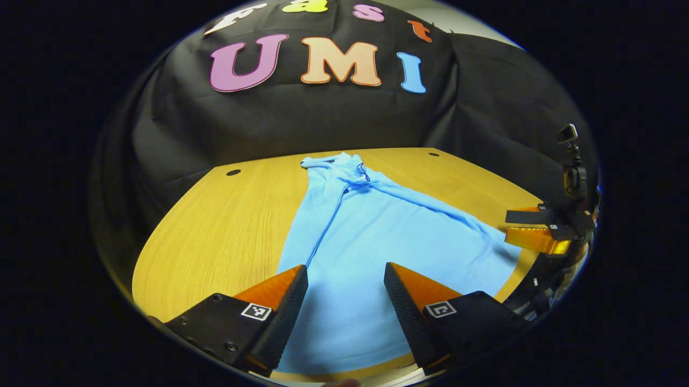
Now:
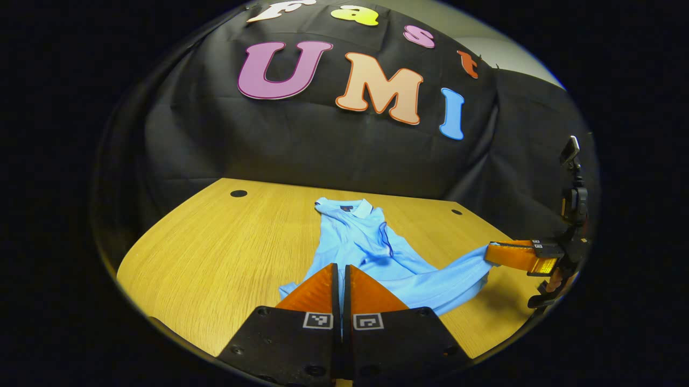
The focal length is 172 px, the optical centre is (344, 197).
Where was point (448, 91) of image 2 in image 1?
[403, 55]
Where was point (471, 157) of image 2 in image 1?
[440, 107]
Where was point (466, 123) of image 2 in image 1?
[427, 78]
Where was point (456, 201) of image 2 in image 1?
[434, 147]
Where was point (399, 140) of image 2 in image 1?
[365, 101]
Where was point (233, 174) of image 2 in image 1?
[223, 161]
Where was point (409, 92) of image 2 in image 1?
[366, 60]
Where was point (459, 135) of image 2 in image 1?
[422, 89]
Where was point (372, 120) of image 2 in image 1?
[337, 88]
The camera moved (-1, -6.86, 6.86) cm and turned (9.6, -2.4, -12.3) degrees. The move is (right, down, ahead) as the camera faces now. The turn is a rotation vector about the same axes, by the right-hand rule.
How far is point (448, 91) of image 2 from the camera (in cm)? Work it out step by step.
Match in image 1: (403, 55)
Lens distortion: too large to triangulate
Depth by eye ~ 50.4 cm
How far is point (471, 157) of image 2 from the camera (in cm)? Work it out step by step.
Match in image 1: (440, 107)
Lens distortion: too large to triangulate
Depth by eye ~ 64.0 cm
